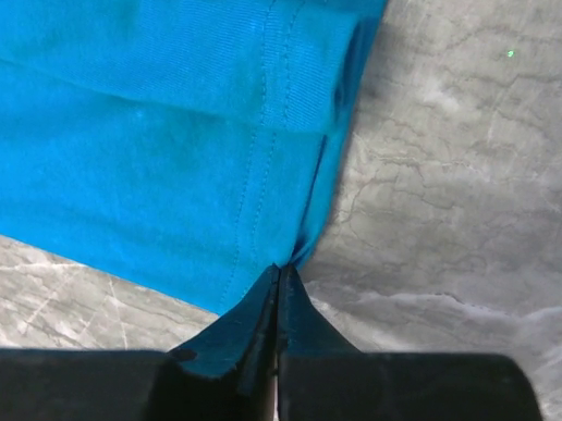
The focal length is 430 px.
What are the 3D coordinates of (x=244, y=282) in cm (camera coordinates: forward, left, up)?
(15.5, 1.3, -2.6)

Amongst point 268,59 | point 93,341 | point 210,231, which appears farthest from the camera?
point 93,341

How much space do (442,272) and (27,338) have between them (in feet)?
0.687

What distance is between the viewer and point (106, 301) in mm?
190

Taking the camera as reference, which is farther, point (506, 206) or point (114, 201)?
point (114, 201)

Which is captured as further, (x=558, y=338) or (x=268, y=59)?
(x=558, y=338)

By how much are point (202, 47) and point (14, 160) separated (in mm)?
100

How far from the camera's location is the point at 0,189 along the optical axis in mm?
174

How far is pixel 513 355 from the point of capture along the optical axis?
138mm

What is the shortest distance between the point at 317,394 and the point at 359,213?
104 mm

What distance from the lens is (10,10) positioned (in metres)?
0.128

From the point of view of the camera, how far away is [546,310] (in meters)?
0.127

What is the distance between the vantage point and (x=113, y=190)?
0.155 metres

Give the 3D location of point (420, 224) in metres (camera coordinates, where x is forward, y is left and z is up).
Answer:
(0.128, -0.042, -0.004)

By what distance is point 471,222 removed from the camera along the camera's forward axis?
123mm

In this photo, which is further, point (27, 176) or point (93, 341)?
point (93, 341)

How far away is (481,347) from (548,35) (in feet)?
0.320

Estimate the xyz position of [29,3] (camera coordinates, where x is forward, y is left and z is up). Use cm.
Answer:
(12.6, 7.2, 5.9)

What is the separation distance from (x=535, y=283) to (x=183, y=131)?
0.385ft

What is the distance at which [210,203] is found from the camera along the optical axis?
5.72 inches

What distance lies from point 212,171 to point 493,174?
8.4cm

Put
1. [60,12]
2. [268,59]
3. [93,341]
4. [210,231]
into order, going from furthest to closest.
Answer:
[93,341]
[210,231]
[60,12]
[268,59]

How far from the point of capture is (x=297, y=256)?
14.3 cm
